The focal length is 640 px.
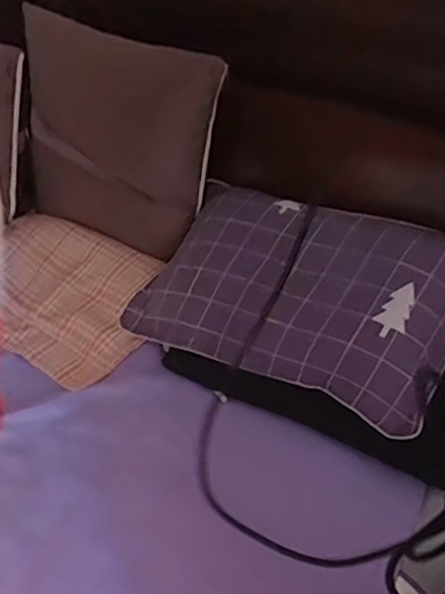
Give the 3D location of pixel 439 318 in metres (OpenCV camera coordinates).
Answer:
(0.340, 0.037, 1.027)

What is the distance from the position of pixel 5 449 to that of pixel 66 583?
257 millimetres

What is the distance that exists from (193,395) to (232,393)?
0.241 ft

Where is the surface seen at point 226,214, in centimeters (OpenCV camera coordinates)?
(0.6, -14.7, 121.5)

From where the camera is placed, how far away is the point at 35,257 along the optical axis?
4.416 feet

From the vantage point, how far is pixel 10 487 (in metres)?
0.99

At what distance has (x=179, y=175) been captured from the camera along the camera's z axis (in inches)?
49.99

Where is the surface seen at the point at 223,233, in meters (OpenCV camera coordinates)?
(0.000, -0.111, 1.187)

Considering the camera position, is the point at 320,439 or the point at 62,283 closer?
the point at 320,439

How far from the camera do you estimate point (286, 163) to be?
1.43 m

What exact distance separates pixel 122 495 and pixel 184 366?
0.26 meters

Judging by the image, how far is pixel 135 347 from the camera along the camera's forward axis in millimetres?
1198

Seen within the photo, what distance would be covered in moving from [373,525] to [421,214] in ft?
2.16

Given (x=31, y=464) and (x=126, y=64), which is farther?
(x=126, y=64)

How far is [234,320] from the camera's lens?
3.627ft

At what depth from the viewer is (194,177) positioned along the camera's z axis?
1.27 m

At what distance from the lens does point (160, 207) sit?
51.04 inches

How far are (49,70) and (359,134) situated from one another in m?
0.59

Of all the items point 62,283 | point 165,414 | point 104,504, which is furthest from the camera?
point 62,283

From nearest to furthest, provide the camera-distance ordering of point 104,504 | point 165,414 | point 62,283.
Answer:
point 104,504
point 165,414
point 62,283

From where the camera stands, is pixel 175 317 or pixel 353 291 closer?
pixel 353 291

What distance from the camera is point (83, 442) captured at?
1042mm

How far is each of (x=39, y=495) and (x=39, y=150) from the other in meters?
0.72
